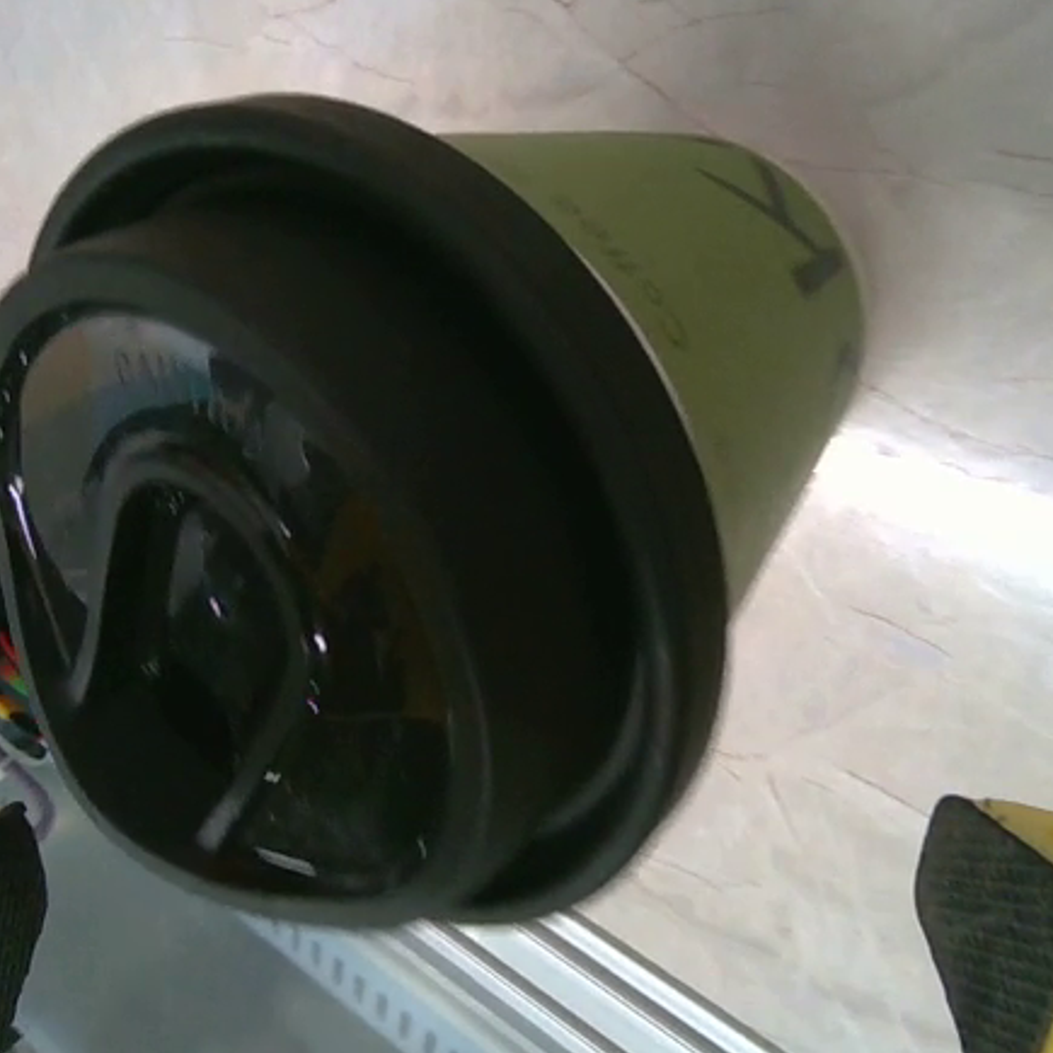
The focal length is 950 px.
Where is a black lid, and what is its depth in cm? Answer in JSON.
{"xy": [347, 565], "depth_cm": 7.3}
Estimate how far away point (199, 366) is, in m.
0.074
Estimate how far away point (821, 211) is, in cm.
15.4
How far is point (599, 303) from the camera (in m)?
0.069
